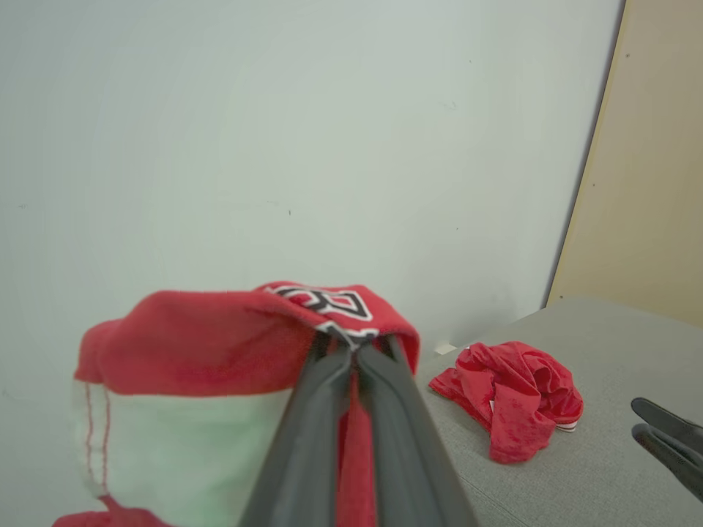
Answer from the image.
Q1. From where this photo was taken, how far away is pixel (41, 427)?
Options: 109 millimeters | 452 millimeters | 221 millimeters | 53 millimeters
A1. 452 millimeters

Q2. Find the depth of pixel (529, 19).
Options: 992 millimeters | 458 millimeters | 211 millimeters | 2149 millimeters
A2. 992 millimeters

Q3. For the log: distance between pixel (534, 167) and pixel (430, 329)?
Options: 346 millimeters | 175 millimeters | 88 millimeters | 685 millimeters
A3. 685 millimeters

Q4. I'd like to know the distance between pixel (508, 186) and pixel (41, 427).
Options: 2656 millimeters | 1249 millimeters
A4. 1249 millimeters

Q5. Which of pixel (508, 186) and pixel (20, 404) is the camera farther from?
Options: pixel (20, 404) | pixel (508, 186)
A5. pixel (508, 186)

